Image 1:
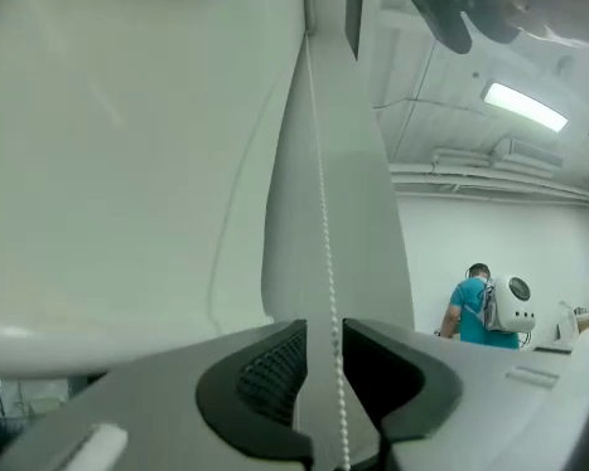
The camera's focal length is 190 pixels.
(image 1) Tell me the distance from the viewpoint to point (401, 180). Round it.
5 ft
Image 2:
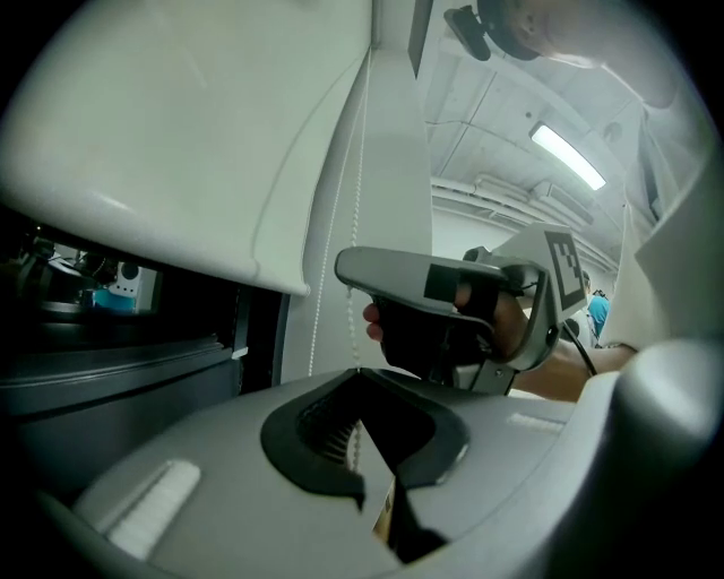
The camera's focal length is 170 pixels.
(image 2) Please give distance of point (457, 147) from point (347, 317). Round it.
7 ft
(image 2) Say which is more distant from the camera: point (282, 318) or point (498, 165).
point (498, 165)
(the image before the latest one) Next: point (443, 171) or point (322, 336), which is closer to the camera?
point (322, 336)
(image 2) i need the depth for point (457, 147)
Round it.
4 ft
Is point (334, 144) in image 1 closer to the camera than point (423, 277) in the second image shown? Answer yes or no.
no
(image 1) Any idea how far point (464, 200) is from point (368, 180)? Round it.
9 ft
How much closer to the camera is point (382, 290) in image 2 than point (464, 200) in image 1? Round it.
6 ft
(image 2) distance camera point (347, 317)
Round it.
1 ft
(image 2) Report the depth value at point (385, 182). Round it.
1 ft
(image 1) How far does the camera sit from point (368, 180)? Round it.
1 ft
